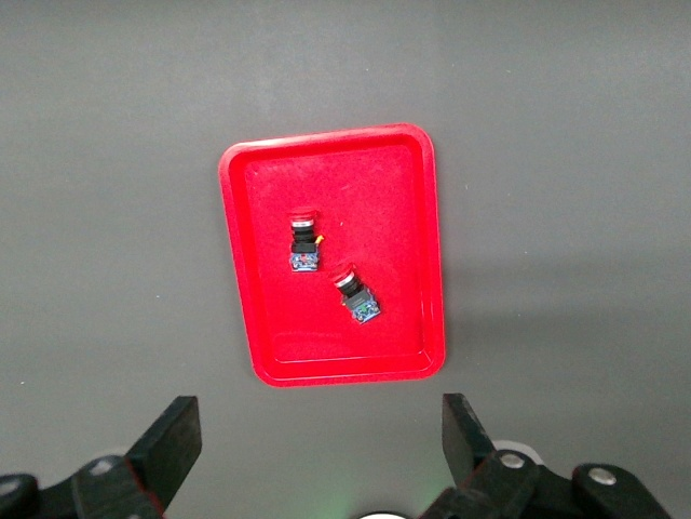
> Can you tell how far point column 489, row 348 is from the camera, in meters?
Approximately 0.582m
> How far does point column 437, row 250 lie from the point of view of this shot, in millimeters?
Approximately 536mm
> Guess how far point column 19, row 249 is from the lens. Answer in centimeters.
Approximately 59.4cm
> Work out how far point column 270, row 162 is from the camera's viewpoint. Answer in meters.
Approximately 0.541m
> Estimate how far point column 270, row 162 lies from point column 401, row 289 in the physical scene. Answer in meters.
Approximately 0.240m
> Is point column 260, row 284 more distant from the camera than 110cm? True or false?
False
